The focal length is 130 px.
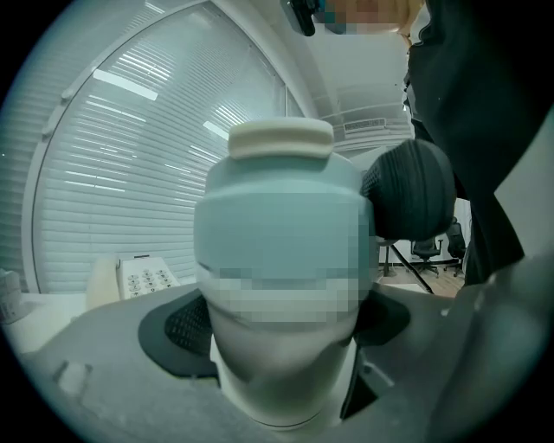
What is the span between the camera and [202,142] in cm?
39.2

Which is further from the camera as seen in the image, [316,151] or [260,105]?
[260,105]

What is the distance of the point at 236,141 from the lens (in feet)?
0.199

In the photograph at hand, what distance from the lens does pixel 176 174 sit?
1.069 feet

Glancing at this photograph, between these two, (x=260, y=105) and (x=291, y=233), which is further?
(x=260, y=105)

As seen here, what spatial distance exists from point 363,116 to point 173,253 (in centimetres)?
368.8

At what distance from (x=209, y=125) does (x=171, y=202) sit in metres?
0.333

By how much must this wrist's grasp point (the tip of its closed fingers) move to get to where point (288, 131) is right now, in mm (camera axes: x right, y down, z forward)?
(-3, -97, -53)

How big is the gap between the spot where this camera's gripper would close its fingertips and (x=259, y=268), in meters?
0.066

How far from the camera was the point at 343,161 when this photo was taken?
6.5 centimetres

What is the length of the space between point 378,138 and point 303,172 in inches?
133.31

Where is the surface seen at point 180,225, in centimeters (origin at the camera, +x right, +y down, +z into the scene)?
(-29.6, 1.7, 34.2)

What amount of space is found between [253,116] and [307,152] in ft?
2.676

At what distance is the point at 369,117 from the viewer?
2087mm

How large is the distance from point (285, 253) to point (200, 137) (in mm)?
536

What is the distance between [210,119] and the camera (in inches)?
16.11

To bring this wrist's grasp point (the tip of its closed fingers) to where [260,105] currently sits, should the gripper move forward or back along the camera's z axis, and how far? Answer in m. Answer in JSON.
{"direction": "forward", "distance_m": 0.575}

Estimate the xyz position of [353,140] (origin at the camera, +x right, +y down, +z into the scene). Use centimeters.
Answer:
(162.5, -171.5, 234.2)

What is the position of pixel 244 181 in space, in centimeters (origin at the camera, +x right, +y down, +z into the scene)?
(-1.6, -1.9, 6.1)

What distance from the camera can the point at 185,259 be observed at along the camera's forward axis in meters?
0.349

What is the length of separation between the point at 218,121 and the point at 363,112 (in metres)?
3.212

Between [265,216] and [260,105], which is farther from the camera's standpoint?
[260,105]

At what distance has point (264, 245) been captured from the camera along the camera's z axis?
0.053 m

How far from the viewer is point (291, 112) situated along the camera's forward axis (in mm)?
1095
